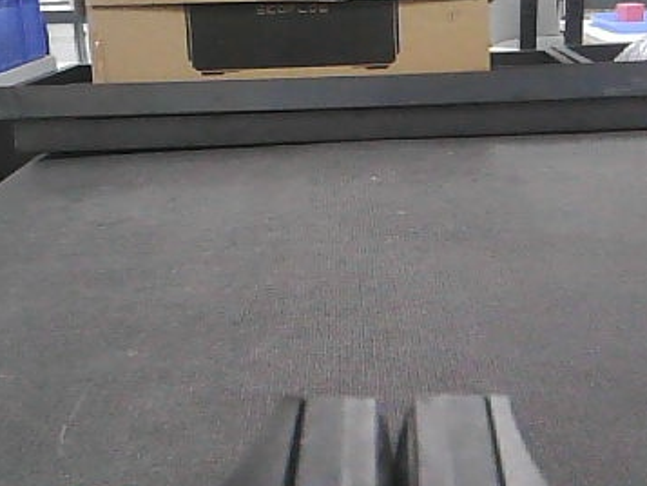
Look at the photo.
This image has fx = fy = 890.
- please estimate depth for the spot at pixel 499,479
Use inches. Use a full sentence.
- The distance between the lens and the spot at pixel 499,479 is 3.5 inches.
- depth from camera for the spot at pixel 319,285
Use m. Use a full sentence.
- The distance between the lens and the spot at pixel 319,285 is 0.618 meters.
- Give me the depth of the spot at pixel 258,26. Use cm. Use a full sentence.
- The depth of the spot at pixel 258,26 is 98.9 centimeters.
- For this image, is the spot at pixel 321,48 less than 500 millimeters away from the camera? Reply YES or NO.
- NO
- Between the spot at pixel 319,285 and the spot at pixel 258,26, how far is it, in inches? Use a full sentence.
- In the real scene, the spot at pixel 258,26 and the spot at pixel 319,285 are separated by 18.3 inches, point to point.
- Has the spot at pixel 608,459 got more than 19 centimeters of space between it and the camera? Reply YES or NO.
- YES
